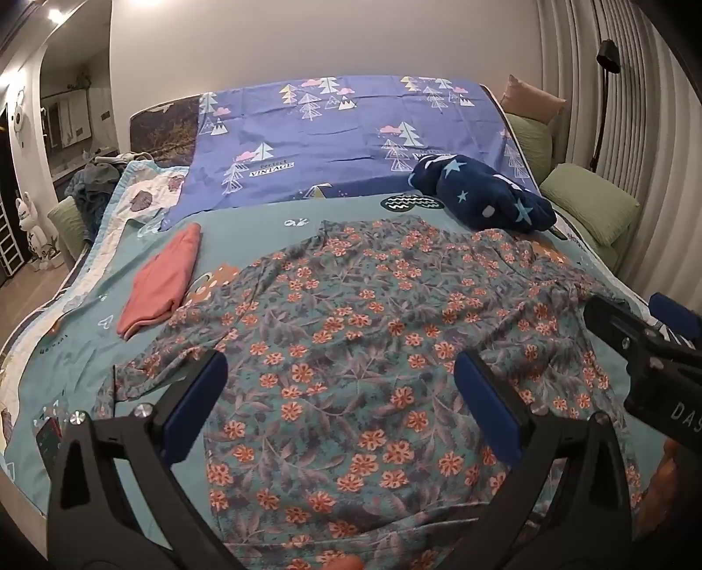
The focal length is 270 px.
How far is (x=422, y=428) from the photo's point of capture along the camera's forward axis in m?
0.17

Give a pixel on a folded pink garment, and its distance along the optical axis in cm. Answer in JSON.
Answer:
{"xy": [162, 280], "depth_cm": 45.6}

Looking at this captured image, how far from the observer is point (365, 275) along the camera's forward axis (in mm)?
347

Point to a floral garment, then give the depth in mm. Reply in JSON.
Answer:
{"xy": [373, 316], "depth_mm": 284}

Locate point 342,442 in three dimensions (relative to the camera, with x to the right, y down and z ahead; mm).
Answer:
(3, 126, 176)

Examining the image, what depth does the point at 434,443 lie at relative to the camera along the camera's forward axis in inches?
6.41

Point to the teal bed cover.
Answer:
[79,350]

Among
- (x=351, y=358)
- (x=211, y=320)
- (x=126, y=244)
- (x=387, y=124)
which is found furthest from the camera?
(x=387, y=124)

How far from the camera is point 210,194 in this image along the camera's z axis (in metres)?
0.85

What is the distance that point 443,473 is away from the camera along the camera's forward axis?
0.467 feet

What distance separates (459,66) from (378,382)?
159.1 cm

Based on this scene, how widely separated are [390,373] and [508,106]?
59.88 inches

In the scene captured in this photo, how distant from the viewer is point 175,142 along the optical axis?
1.00m

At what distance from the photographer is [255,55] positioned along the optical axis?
97.3cm

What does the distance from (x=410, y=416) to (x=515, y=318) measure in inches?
6.58

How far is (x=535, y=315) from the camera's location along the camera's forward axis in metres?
0.25

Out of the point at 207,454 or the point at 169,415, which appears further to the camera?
the point at 207,454

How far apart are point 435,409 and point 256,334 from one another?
192 mm

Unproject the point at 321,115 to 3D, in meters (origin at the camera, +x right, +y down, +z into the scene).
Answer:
(-0.075, -0.692, 1.007)

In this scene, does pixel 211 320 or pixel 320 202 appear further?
pixel 320 202
